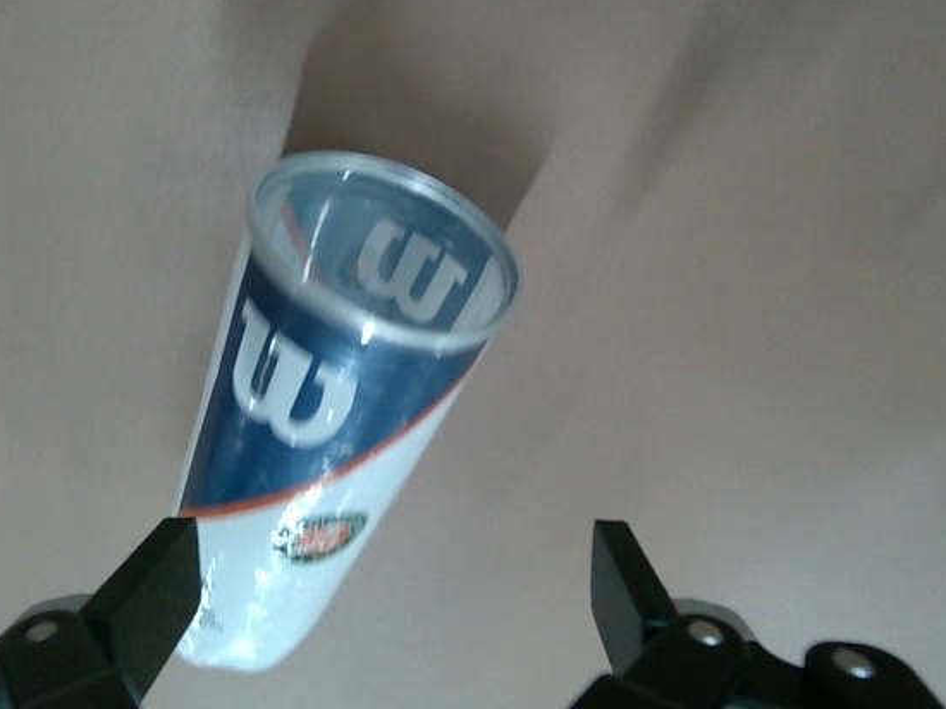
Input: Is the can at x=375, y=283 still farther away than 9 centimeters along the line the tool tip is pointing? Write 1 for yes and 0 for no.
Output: 0
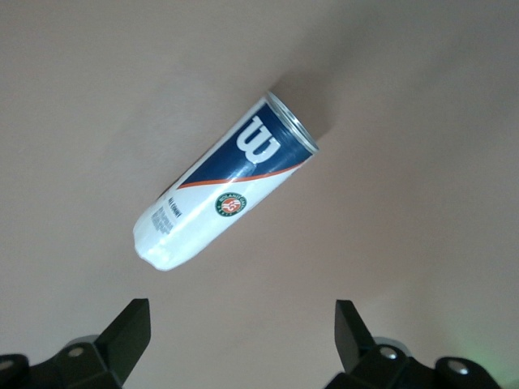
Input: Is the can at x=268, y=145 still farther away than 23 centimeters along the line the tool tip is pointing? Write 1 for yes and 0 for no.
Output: 0
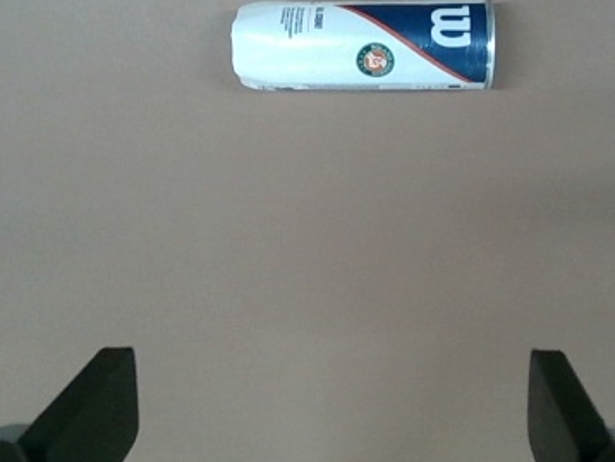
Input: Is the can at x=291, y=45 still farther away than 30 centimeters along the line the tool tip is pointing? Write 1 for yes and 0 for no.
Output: 1
